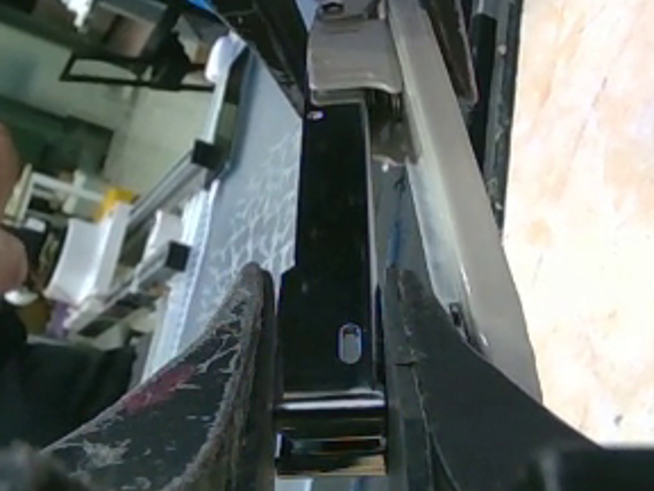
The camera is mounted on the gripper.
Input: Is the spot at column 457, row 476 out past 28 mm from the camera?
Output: yes
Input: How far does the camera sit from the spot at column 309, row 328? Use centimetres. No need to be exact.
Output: approx. 14 cm
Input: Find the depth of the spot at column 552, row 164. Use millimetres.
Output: approx. 410 mm
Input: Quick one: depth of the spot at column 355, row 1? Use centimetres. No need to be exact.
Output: approx. 22 cm
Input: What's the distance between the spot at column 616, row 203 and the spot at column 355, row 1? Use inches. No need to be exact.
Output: approx. 7 in
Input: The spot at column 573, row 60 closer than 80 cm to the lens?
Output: yes
